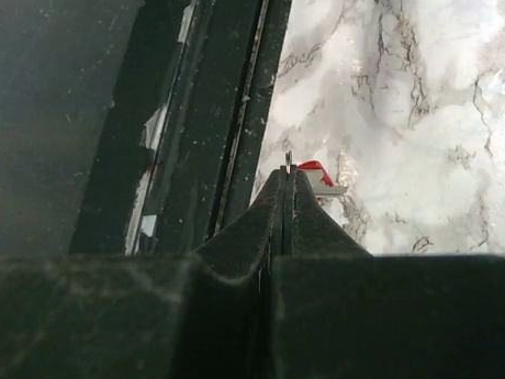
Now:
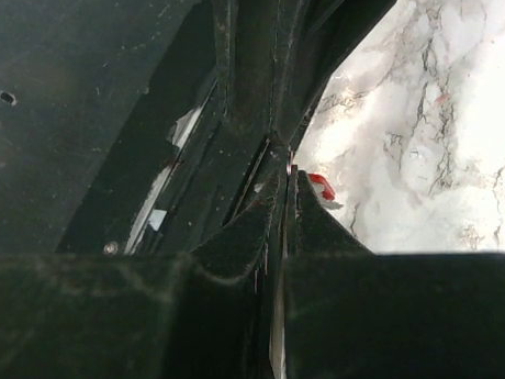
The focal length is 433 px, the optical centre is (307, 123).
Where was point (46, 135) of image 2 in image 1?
[30, 174]
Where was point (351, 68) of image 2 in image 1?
[303, 23]
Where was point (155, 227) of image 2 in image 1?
[148, 234]
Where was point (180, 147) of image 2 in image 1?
[155, 149]
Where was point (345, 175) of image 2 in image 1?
[319, 130]
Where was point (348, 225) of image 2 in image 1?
[334, 180]
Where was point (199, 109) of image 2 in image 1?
[165, 107]
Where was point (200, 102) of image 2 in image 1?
[164, 100]
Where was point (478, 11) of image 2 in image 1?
out of view
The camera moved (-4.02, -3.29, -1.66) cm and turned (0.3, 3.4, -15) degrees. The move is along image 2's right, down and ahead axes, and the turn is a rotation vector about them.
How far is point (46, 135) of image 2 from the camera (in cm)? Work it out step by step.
Match in image 1: (30, 174)
Lens distortion: small
Without the rotation = (30, 174) rotated by (-0.3, -3.4, 15) degrees = (-12, 98)
Disparity in x = -12 − 46 = -58 px
Pixels from centre = -12 − 307 = -319 px
Depth = (focal length × move right − pixels from centre × move ahead) ÷ disparity = (433 × (-4.02) − (-319) × (-1.66)) ÷ (-58) = (-1740.66 − 529.54) ÷ (-58) = -2270.2 ÷ (-58) = 39.1 cm
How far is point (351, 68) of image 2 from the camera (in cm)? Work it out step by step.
Match in image 1: (303, 23)
Lens distortion: small
Without the rotation = (303, 23) rotated by (-0.3, -3.4, 15) degrees = (303, 24)
Disparity in x = 303 − 351 = -48 px
Pixels from centre = 303 − 307 = -4 px
Depth = (focal length × move right − pixels from centre × move ahead) ÷ disparity = (433 × (-4.02) − (-4) × (-1.66)) ÷ (-48) = (-1740.66 − 6.64) ÷ (-48) = -1747.3 ÷ (-48) = 36.4 cm
